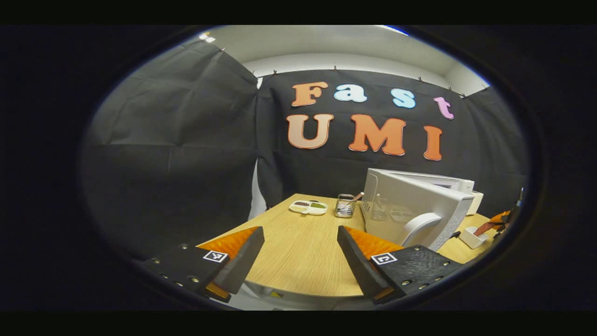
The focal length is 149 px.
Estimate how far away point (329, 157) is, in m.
0.985
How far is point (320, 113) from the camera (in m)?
0.999
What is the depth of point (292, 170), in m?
1.078
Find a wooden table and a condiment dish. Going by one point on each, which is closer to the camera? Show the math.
Wooden table: at (298, 247), depth ≈ 35.6 cm
Condiment dish: at (308, 206), depth ≈ 68.0 cm
Compare the depths: 35.6 < 68.0
Answer: wooden table
